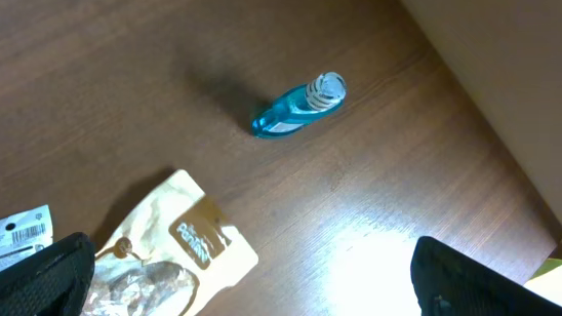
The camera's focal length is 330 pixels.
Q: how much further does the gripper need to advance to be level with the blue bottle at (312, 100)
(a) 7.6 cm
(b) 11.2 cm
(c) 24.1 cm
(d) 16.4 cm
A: (c) 24.1 cm
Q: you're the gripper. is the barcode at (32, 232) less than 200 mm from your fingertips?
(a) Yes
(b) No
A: (b) No
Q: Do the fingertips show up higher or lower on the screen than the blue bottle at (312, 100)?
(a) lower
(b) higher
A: (a) lower
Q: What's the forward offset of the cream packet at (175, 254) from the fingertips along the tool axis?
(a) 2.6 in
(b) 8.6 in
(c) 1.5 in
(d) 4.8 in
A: (b) 8.6 in
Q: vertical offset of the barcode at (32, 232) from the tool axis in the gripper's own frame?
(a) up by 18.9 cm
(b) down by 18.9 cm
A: (b) down by 18.9 cm
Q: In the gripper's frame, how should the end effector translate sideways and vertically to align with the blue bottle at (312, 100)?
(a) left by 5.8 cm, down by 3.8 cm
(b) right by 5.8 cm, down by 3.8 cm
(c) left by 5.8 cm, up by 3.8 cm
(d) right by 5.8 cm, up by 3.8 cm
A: (b) right by 5.8 cm, down by 3.8 cm
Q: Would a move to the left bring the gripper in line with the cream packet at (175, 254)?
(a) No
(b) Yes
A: (b) Yes
